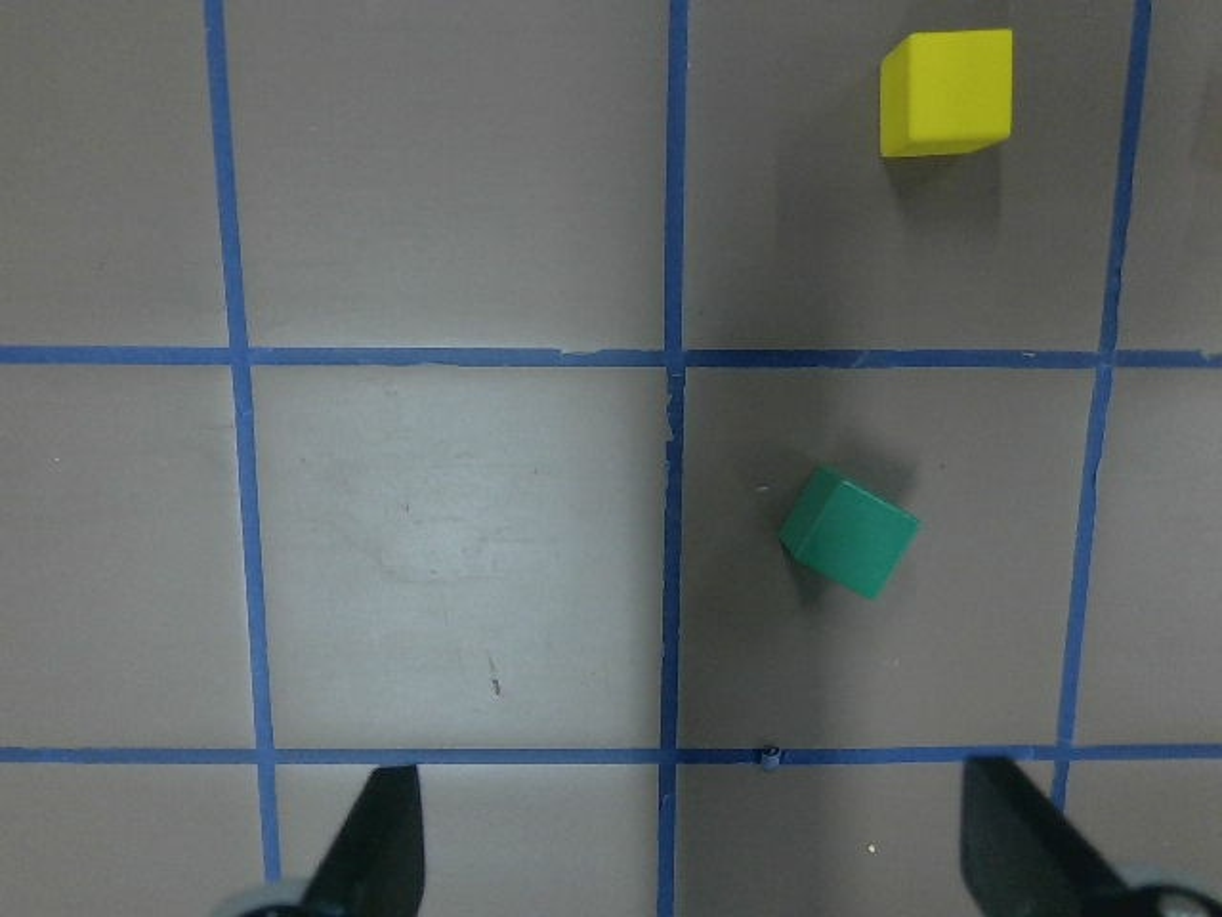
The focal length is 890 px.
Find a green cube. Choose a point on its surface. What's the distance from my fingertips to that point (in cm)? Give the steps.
Where the fingertips would meet: at (684, 779), depth ≈ 16.0 cm
Green cube: at (842, 530), depth ≈ 45.4 cm
Ahead = object depth - fingertip depth = 45.4 - 16.0 = 29.4 cm
Right of the fingertips ≈ 10.4 cm
Down from the fingertips ≈ -2.3 cm
Distance = √(ahead² + right² + down²) = √(29.4² + 10.4² + (-2.3)²) = 31.3 cm
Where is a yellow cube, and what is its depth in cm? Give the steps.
Position in the image: (944, 81)
Edge pixels: (881, 92), (1011, 92)
Size in pixels = 1011 - 881 = 130 px
True size ≈ 6.3 cm
Distance from the camera = focal length · true size / size in pixels = 890 · 6.3 / 130 = 43.1 cm
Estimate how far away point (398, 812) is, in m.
0.132
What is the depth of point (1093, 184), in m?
0.477
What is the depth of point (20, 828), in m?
0.535
